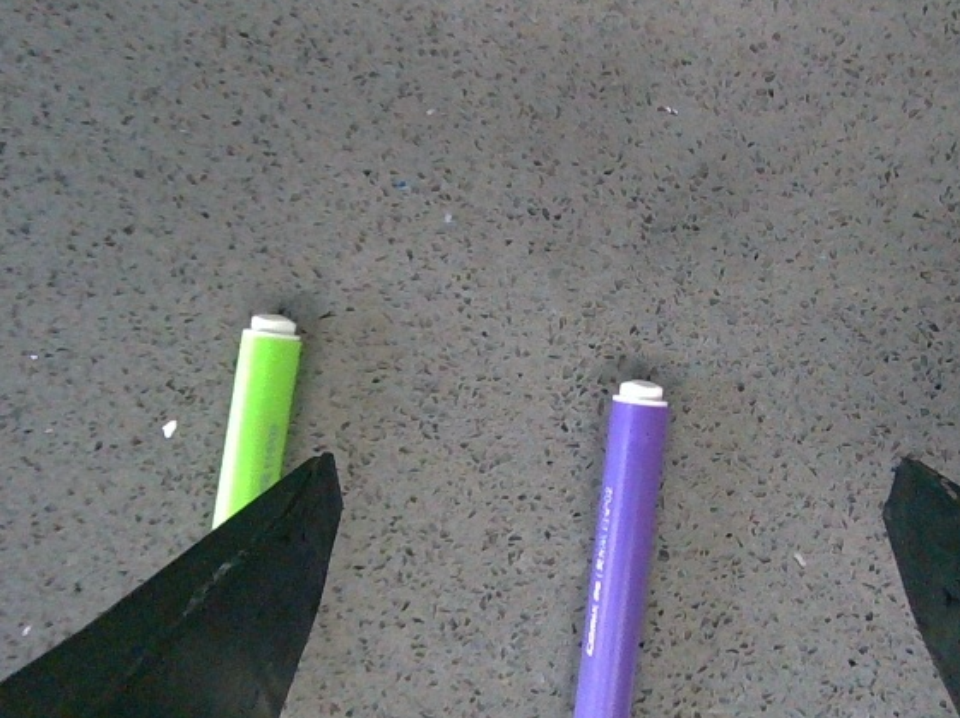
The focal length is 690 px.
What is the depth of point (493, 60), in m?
0.20
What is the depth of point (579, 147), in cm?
19.7
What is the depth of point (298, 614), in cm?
8.7
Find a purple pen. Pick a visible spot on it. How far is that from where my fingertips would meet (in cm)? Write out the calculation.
Where the fingertips would meet: at (607, 485), depth ≈ 10.2 cm
Purple pen: at (620, 553), depth ≈ 18.2 cm
Forward = object depth - fingertip depth = 18.2 - 10.2 = 8.0 cm
Right of the fingertips ≈ 1.1 cm
Down from the fingertips ≈ 3.5 cm
Distance = √(forward² + right² + down²) = √(8.0² + 1.1² + 3.5²) = 8.8 cm
